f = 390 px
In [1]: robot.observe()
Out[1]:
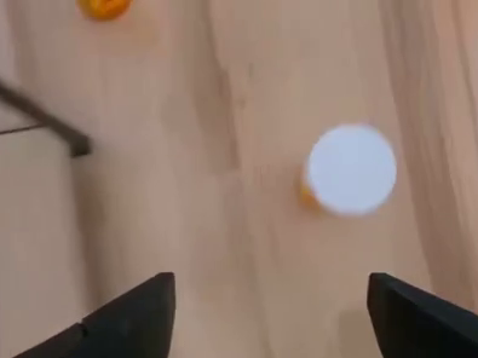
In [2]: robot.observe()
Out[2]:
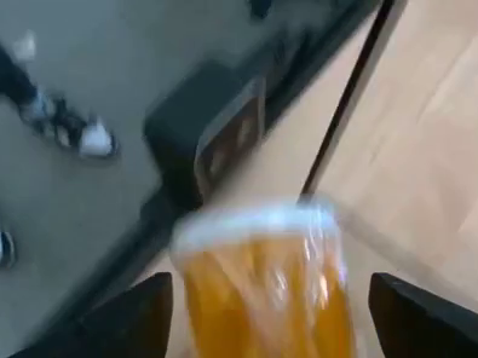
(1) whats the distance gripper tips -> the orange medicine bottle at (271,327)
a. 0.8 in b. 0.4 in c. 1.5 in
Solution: a.
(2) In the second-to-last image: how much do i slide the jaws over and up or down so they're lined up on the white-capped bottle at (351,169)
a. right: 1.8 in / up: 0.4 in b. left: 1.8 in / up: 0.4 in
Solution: a.
